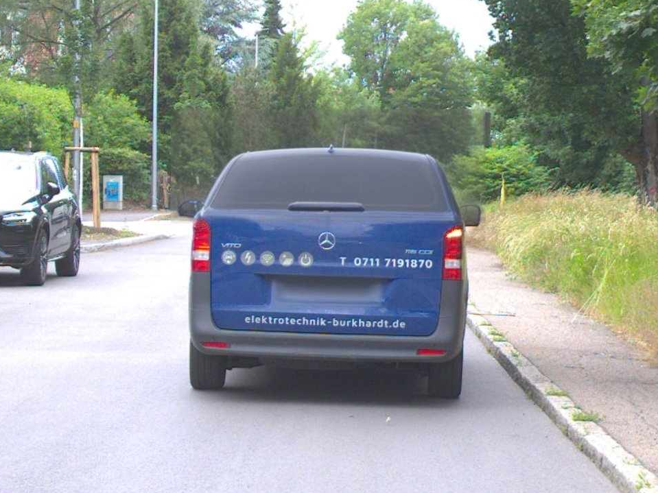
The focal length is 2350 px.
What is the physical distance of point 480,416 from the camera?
1502 centimetres

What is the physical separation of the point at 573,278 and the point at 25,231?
23.0 feet

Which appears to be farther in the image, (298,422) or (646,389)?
(646,389)

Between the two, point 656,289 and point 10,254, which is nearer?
point 656,289

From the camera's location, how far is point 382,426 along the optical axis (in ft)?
47.3

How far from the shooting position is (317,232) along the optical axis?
14.8 m

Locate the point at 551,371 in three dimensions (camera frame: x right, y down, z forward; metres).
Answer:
(1.67, 0.94, 17.66)

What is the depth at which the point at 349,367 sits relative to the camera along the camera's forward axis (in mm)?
14793

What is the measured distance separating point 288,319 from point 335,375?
46 centimetres

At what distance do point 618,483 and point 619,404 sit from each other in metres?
3.29

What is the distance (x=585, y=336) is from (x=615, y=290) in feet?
11.8

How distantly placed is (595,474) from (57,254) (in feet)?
60.6

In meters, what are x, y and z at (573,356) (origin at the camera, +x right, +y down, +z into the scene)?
(2.01, 0.90, 19.30)

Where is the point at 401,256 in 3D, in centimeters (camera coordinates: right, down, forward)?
(45, 7, 1482)

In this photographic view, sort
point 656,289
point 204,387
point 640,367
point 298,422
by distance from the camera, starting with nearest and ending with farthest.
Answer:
point 298,422, point 204,387, point 640,367, point 656,289

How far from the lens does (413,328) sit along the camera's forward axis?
1481 cm

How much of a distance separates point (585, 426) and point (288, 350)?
6.49ft

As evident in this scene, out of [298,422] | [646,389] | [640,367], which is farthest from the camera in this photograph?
[640,367]

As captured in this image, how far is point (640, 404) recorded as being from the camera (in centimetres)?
1540

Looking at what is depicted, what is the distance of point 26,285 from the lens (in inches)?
1184

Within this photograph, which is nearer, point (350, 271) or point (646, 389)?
point (350, 271)

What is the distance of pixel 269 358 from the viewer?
14868mm

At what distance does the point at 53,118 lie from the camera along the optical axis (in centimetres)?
6625
